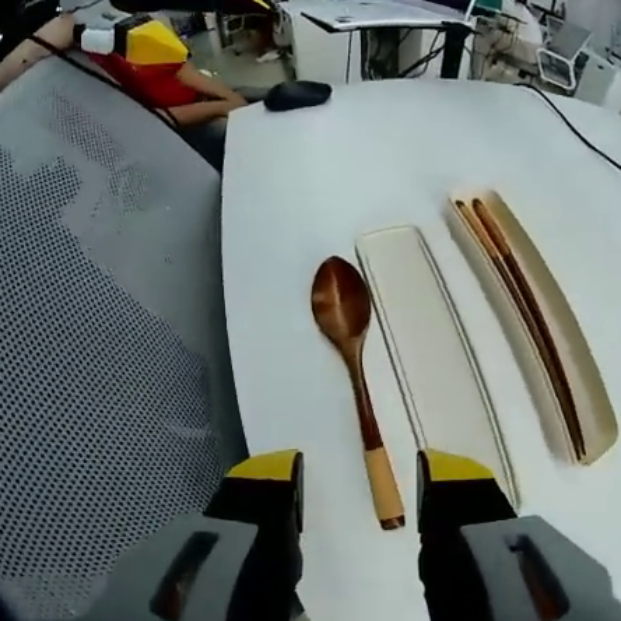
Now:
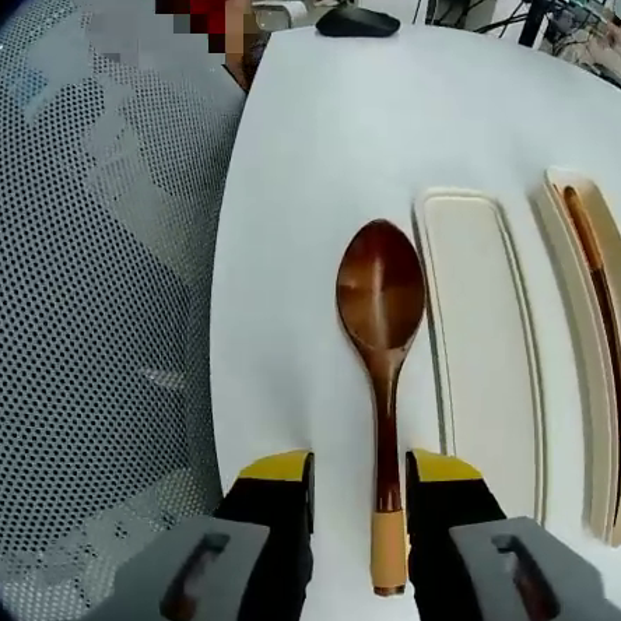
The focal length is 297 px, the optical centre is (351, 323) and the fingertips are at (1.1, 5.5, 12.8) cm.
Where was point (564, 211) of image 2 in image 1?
[472, 218]
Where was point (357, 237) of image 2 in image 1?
[319, 270]
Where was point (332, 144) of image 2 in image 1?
[292, 207]
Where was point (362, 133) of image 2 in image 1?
[313, 194]
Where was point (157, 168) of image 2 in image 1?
[150, 240]
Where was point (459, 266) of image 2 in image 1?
[393, 279]
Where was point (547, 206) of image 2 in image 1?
[454, 218]
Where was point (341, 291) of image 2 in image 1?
[316, 307]
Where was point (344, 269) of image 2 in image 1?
[315, 293]
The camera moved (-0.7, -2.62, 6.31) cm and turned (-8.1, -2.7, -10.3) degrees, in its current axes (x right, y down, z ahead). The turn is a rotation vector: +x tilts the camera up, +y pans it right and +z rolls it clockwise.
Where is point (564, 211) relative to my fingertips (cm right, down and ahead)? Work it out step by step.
Same point in image 1: (472, 218)
Lens distortion: too large to triangulate
Depth by eye ≈ 13.4 cm
Right of the camera ≈ 12.7 cm
Down from the camera ≈ -6.7 cm
From the fingertips = (right, down, depth) - fingertips = (12.7, -6.7, 13.4) - (1.1, 5.5, 12.8) = (11.6, -12.2, 0.6) cm
Between the fingers? no
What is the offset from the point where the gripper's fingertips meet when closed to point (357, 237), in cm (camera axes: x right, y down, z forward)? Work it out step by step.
Same point in image 1: (319, 270)
Lens distortion: too large to triangulate
Depth by eye ≈ 13.4 cm
Right of the camera = (x - centre x) × depth / focal length = (357 - 351) × 13.4 / 297 = 0.3 cm
Down from the camera = (y - centre y) × depth / focal length = (237 - 323) × 13.4 / 297 = -3.9 cm
From the fingertips = (right, down, depth) - fingertips = (0.3, -3.9, 13.4) - (1.1, 5.5, 12.8) = (-0.8, -9.4, 0.6) cm
Between the fingers? no
